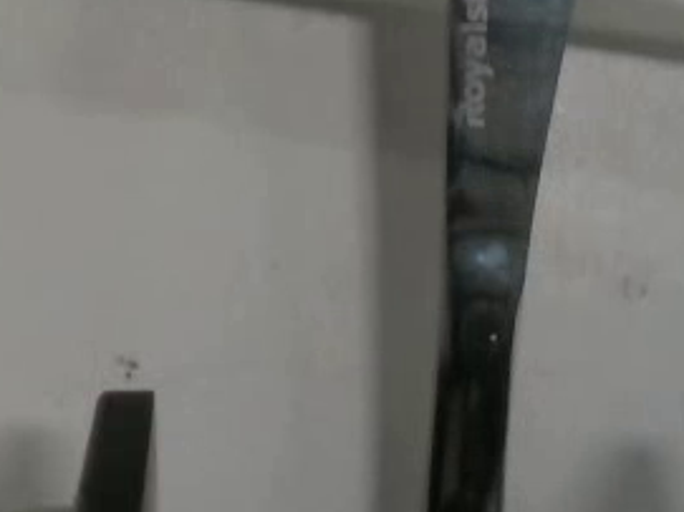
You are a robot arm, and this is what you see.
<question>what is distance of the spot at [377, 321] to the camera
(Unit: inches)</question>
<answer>9.0</answer>
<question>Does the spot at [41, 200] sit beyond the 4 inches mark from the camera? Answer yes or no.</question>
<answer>Yes.</answer>
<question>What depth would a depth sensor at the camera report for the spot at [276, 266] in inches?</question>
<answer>8.9</answer>
